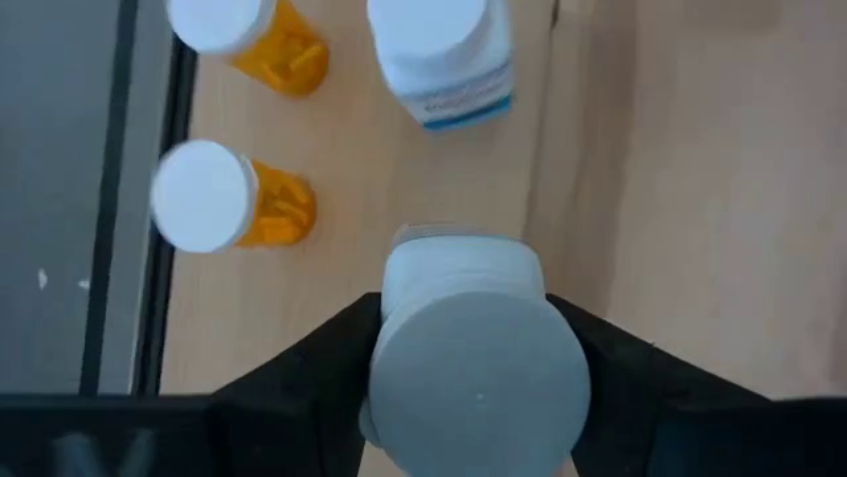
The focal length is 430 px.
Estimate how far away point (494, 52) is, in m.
0.150
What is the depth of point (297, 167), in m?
0.234
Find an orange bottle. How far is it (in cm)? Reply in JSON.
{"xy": [257, 32], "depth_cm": 17.2}
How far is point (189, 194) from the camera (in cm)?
16.9
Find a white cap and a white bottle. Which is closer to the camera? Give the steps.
White cap: pixel (204, 180), depth ≈ 16.8 cm
White bottle: pixel (442, 39), depth ≈ 13.3 cm
Depths: 13.3 < 16.8
Answer: white bottle
